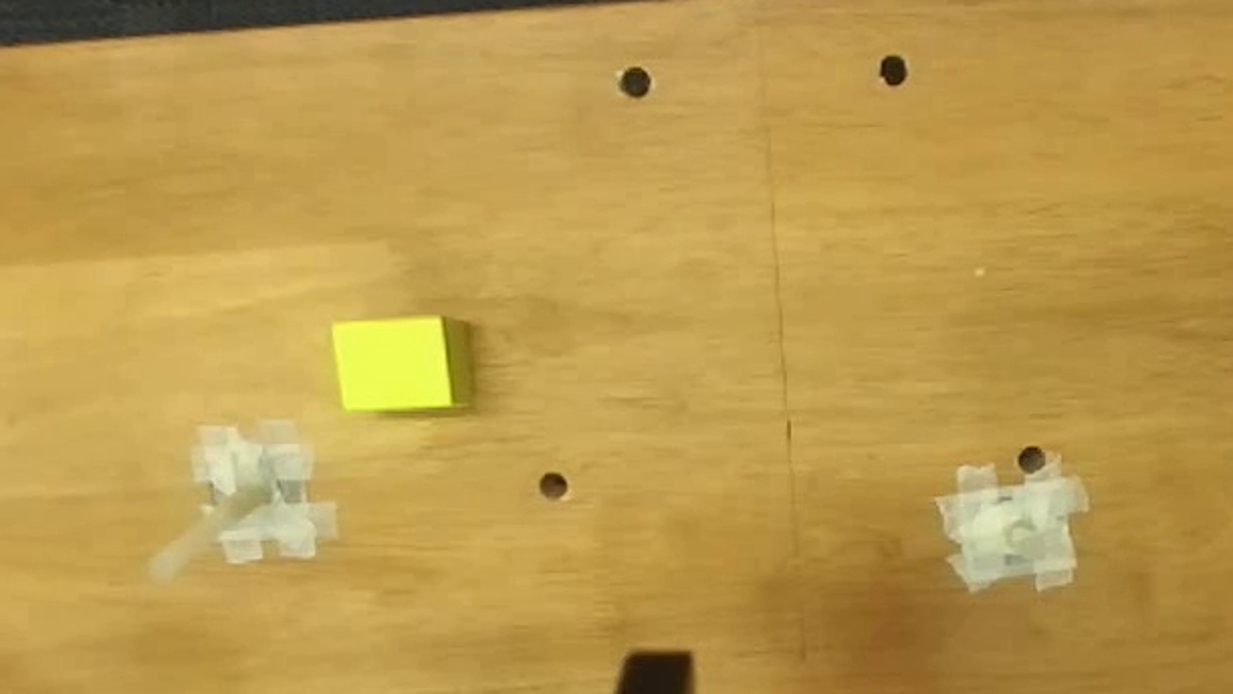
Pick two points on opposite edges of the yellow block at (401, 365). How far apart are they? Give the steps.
Physical span ≈ 4.0 cm
Edges: (338, 369), (469, 361)
Apparent span = √((469 − 338)² + (369 − 361)²) = 131 px
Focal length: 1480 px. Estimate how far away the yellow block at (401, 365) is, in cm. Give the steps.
Distance = focal length × physical span ÷ apparent span = 1480 × 4.0 ÷ 131 = 45.2 cm
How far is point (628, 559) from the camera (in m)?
0.504
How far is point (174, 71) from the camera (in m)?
0.466
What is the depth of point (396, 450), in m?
0.497
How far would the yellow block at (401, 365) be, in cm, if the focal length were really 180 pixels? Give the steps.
Distance = focal length × physical span ÷ apparent span = 180 × 4.0 ÷ 131 = 5.5 cm
